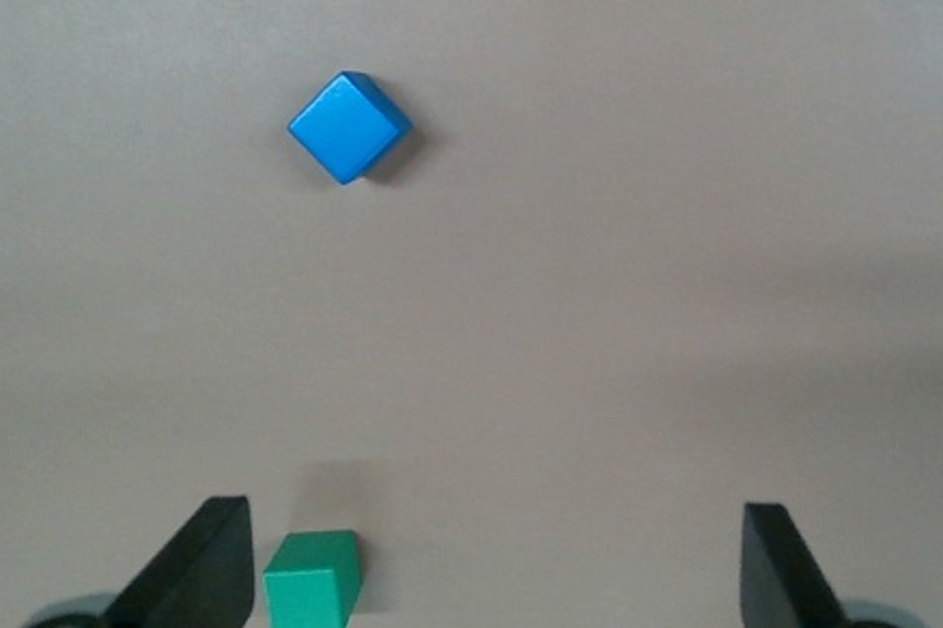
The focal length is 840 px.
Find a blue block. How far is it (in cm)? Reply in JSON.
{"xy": [352, 121], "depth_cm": 49.5}
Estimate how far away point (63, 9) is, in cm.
53.4
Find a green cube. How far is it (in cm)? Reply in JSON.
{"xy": [313, 571], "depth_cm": 55.6}
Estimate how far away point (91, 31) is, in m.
0.536
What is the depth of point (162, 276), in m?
0.565
